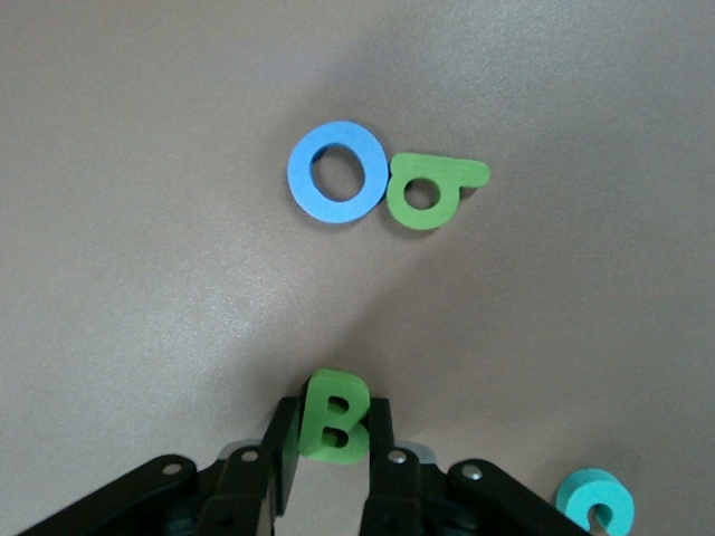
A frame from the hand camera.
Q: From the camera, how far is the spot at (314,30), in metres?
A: Roughly 0.143 m.
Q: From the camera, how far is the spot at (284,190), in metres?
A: Roughly 0.149 m.
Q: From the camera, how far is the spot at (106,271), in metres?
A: Roughly 0.152 m.
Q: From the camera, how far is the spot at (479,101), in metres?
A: Roughly 0.145 m.
